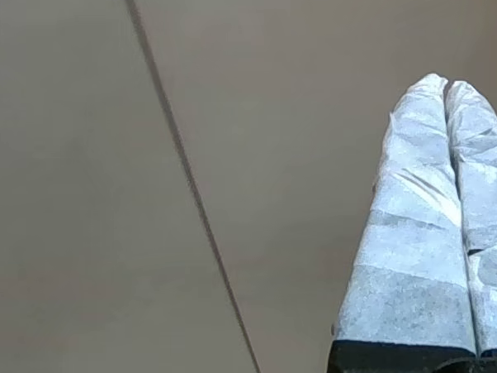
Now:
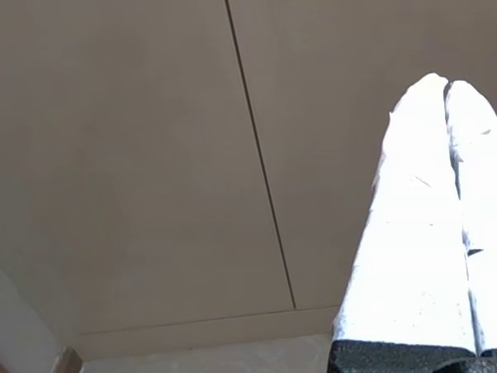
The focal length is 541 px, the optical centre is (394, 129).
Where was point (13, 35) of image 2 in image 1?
out of view
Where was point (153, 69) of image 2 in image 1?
[69, 196]
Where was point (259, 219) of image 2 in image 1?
[227, 342]
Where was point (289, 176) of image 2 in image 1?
[261, 299]
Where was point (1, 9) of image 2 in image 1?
out of view
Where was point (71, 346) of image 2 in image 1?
out of view
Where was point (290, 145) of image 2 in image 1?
[260, 267]
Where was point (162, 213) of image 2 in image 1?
[103, 343]
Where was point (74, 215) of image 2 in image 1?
out of view
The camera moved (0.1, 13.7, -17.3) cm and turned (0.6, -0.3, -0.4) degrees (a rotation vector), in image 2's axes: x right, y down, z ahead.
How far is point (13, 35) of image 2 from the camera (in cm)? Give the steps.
Match in image 1: out of view, so can't triangulate
Estimated depth ≈ 61.5 cm
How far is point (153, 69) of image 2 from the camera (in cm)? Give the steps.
Match in image 1: (69, 196)
Lens distortion: small
Corrected for the turn = (69, 196) rotated by (-0.6, 0.3, 0.4) degrees = (72, 199)
Disparity in y = 199 − 69 = 130 px
Pixels from centre = 199 − 129 = 70 px
Depth = (focal length × move down − pixels from centre × move ahead) / disparity = (541 × 13.7 − 70 × (-17.3)) / 130 = (7411.7 − (-1211)) / 130 = 8622.7 / 130 = 66.3 cm
